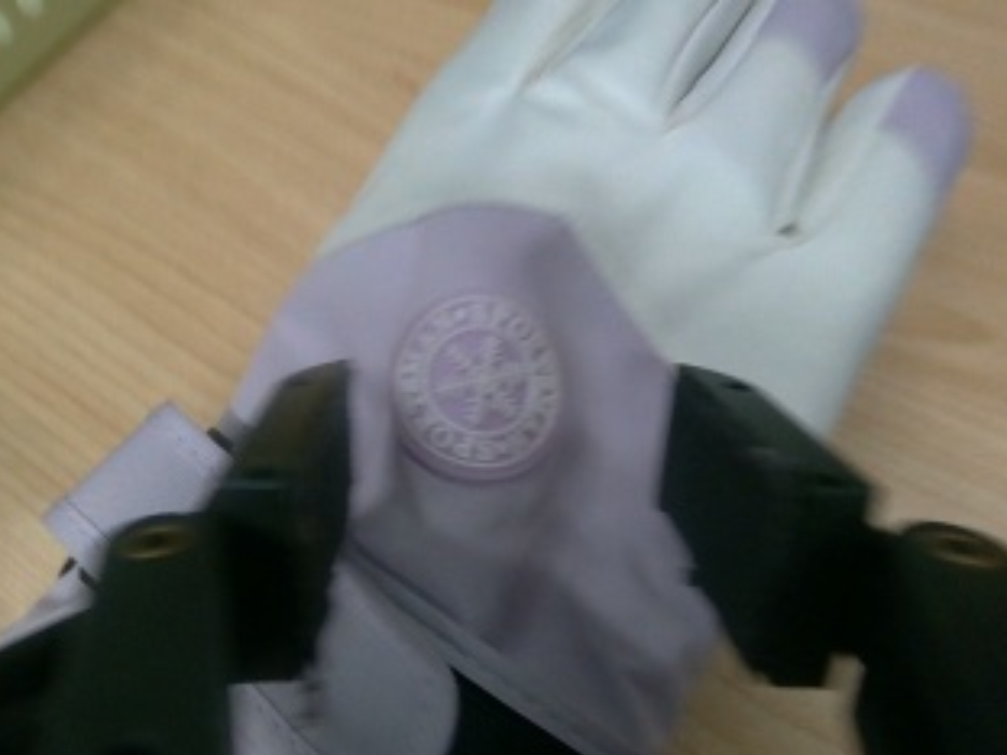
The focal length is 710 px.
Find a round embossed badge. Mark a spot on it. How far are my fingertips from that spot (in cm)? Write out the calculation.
Where the fingertips would meet: pixel (495, 429), depth ≈ 11.2 cm
Round embossed badge: pixel (477, 371), depth ≈ 10.8 cm
Ahead = object depth - fingertip depth = 10.8 - 11.2 = -0.4 cm
Right of the fingertips ≈ -0.3 cm
Down from the fingertips ≈ -0.9 cm
Straight-line distance = sqrt(ahead^2 + right^2 + down^2) = sqrt((-0.4)^2 + (-0.3)^2 + (-0.9)^2) = 1.0 cm
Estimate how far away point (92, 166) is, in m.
0.236
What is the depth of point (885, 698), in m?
0.061
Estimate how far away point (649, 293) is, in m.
0.121
